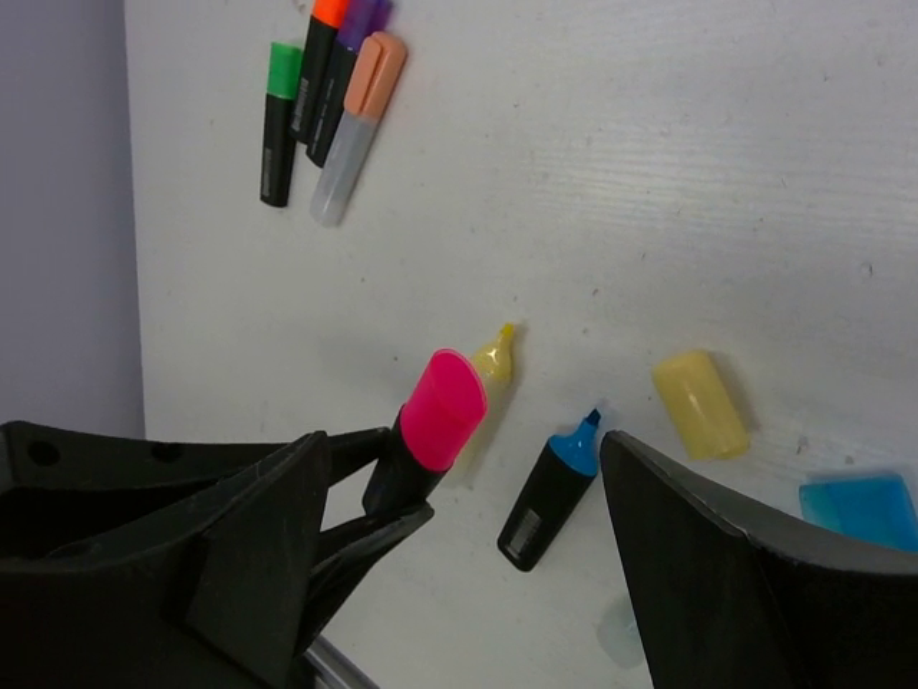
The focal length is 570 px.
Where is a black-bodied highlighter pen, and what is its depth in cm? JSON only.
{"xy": [278, 147], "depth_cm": 38.0}
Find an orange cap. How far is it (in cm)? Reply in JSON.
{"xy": [383, 53], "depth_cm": 29.9}
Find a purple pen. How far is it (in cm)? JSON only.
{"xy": [333, 86], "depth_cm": 33.1}
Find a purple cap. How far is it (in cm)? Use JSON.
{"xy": [355, 27], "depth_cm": 31.1}
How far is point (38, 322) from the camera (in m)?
0.588
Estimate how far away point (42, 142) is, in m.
0.555
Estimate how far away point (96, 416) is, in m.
0.651
